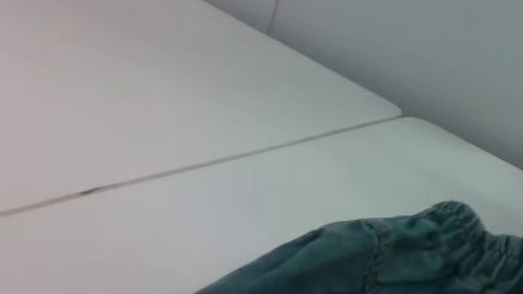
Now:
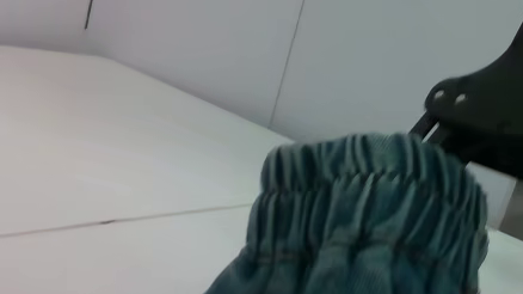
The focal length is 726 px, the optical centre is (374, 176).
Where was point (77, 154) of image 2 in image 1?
[51, 85]
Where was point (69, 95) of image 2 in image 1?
out of view
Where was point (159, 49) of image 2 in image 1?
out of view
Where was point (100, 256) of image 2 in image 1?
[86, 249]
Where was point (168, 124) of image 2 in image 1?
[157, 32]
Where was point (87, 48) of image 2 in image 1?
out of view
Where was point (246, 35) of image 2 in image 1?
out of view
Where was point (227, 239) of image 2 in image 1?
[236, 208]
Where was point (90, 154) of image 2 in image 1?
[66, 84]
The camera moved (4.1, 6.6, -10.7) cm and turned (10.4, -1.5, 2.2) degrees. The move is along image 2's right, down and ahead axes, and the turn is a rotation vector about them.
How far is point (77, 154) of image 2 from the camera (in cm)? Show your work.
Same point in image 1: (51, 85)
Lens distortion: small
With the camera's turn undone = (51, 85) rotated by (-10.4, 1.5, -2.2) degrees = (74, 229)
Shift in y = 229 − 154 = 75 px
Pixels from centre = 229 − 176 = 53 px
Depth = (focal length × move down − pixels from centre × move ahead) ÷ shift = (726 × 6.6 − 53 × (-10.7)) ÷ 75 = (4791.6 − (-567.1)) ÷ 75 = 5358.7 ÷ 75 = 71.4 cm
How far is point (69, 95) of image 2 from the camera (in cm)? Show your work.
Same point in image 1: out of view, so can't triangulate
Depth by eye ≈ 93.5 cm
